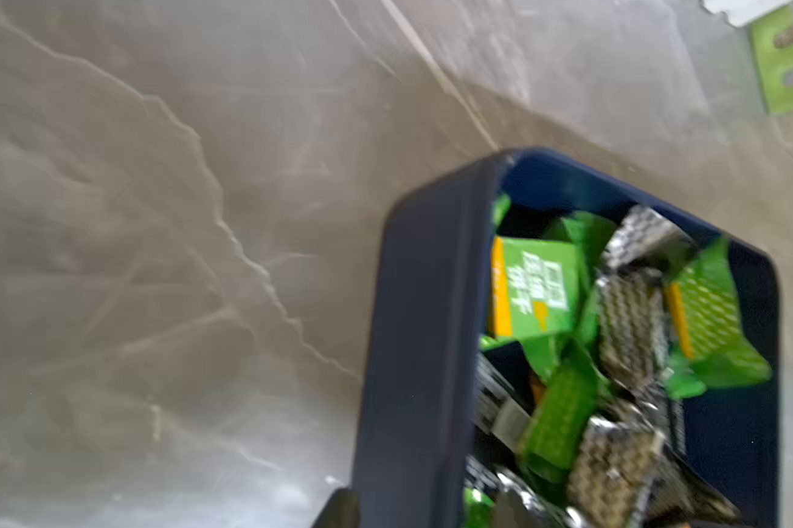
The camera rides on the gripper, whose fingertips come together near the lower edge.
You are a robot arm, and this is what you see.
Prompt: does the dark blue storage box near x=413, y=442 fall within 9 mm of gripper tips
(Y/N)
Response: N

